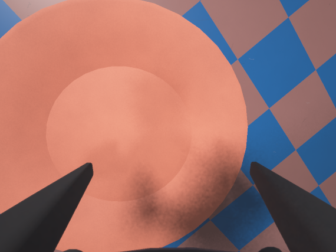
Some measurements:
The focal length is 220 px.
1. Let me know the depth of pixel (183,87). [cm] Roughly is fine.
Roughly 17 cm.
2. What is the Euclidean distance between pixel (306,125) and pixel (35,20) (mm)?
Estimated: 226 mm.
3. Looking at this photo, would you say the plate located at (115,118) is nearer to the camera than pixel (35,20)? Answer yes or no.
no
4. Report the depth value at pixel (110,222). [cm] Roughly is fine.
About 18 cm from the camera.
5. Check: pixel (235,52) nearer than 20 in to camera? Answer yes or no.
yes
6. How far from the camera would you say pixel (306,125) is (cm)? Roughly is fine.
Close to 20 cm.
